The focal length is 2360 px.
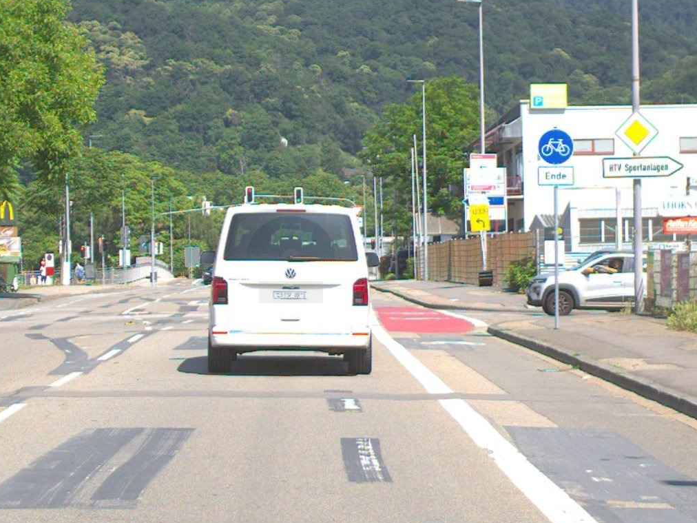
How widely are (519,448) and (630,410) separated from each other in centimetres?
476

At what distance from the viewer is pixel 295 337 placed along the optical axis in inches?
1028

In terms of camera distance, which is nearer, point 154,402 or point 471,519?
point 471,519

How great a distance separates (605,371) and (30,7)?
4999 centimetres

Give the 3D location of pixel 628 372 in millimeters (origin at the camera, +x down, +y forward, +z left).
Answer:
(1235, 26474, -3137)

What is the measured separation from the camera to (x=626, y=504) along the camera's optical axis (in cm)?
1419

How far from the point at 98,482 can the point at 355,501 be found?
6.57 feet

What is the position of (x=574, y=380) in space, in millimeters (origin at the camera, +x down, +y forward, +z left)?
(1345, 27086, -2585)

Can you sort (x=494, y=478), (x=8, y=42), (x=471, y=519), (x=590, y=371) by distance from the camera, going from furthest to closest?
(x=8, y=42), (x=590, y=371), (x=494, y=478), (x=471, y=519)

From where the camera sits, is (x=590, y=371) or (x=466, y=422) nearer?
(x=466, y=422)

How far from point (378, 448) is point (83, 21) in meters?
60.1

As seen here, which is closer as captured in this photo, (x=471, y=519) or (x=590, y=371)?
(x=471, y=519)

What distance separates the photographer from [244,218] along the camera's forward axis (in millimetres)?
26241

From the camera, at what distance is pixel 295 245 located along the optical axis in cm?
2620

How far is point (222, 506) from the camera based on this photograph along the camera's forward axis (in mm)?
13895

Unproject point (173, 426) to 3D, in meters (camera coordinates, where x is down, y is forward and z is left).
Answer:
(1.35, 19.45, 1.45)

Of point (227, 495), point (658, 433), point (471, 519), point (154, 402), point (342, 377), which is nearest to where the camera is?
point (471, 519)

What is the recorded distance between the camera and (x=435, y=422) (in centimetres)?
2029

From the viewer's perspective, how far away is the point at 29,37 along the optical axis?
244 ft

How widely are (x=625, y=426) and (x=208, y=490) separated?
6.38 m

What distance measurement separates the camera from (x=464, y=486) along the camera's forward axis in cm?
1510

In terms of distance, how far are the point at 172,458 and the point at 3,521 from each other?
3688mm

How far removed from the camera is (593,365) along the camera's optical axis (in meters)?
29.4
